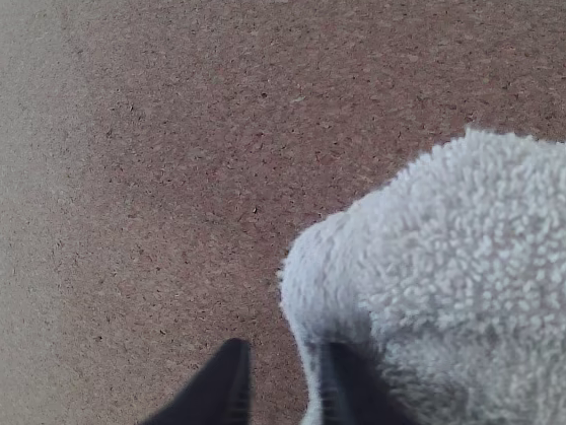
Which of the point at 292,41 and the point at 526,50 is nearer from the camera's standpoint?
the point at 526,50

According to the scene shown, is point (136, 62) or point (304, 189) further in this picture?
point (136, 62)

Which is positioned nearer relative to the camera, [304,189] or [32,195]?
[304,189]

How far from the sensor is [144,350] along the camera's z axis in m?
0.148

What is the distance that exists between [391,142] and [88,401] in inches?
4.66

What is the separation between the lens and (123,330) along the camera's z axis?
0.499 ft

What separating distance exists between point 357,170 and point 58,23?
0.439 ft

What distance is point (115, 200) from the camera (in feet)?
0.519

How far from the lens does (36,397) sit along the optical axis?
6.65 inches

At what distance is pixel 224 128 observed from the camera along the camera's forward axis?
0.471ft

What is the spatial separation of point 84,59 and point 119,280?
0.077m

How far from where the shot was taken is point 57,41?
18.3 centimetres

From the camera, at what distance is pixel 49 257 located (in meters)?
0.170

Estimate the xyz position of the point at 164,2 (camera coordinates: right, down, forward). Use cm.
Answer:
(-3.7, -6.6, 16.0)

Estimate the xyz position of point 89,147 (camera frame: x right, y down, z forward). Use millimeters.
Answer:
(-61, -21, 166)

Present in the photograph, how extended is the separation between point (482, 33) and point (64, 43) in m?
0.143

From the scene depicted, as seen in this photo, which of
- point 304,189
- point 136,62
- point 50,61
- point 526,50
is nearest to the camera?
point 526,50

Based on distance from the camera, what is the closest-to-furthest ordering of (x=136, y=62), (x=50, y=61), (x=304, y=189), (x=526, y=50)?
(x=526, y=50) < (x=304, y=189) < (x=136, y=62) < (x=50, y=61)

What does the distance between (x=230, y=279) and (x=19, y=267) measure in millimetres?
90

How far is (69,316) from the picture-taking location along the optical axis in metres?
0.163

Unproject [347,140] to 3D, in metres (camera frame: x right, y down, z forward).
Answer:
(0.015, -0.017, 0.128)

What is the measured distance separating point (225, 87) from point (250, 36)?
16 millimetres

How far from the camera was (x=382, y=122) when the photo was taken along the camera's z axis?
0.125m
